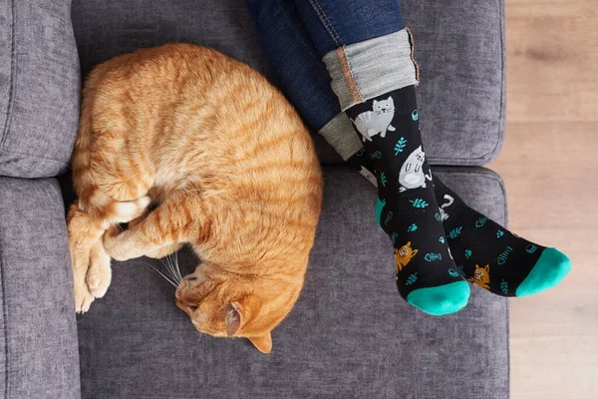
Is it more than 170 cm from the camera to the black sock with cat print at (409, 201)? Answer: No
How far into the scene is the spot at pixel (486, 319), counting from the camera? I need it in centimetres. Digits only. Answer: 99.0
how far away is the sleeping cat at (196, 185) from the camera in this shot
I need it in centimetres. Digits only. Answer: 94.5
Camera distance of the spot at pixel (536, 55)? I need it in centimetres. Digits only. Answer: 121.1
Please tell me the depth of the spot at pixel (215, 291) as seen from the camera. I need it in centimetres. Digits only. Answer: 95.2
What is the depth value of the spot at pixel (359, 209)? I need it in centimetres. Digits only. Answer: 99.9
